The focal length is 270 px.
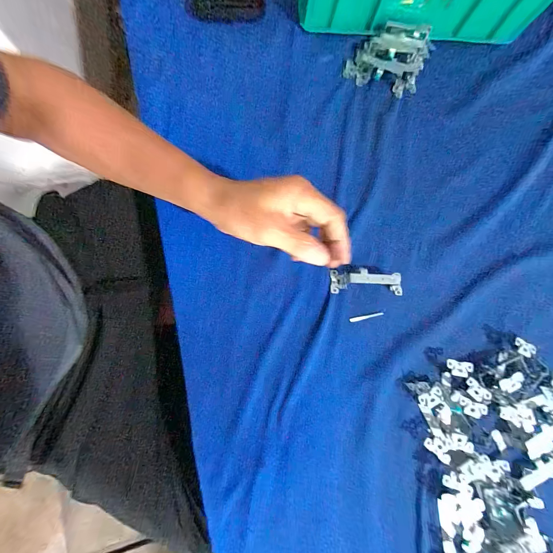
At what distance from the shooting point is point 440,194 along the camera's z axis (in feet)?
1.521

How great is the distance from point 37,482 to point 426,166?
4.329 feet

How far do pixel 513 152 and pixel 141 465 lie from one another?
31.04 inches

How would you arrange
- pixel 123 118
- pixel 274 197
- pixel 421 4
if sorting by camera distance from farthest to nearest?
pixel 421 4, pixel 123 118, pixel 274 197

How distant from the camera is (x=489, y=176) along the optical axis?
46.5 cm

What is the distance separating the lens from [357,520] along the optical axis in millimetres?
343

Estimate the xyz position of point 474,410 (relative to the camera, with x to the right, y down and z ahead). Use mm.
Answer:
(252, 172, 351)

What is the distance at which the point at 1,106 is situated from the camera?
24.3 centimetres

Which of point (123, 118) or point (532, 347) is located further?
point (532, 347)

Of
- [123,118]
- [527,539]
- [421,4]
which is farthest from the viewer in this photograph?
[421,4]

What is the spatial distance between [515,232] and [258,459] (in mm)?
520

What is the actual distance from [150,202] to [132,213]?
0.116 feet

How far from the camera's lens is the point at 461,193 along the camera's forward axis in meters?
0.462

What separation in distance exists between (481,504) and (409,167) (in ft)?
1.572

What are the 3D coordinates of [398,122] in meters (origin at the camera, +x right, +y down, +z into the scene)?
(0.210, -0.265, 0.475)

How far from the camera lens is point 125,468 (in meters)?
0.401

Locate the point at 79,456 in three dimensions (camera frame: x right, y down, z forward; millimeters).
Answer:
(-280, 256, 391)

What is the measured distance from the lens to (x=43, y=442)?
0.379 m

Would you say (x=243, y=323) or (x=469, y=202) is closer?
(x=243, y=323)

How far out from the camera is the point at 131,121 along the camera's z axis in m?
0.271

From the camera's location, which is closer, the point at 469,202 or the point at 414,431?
the point at 414,431

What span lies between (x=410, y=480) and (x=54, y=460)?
48.1 cm

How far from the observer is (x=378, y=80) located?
449 mm
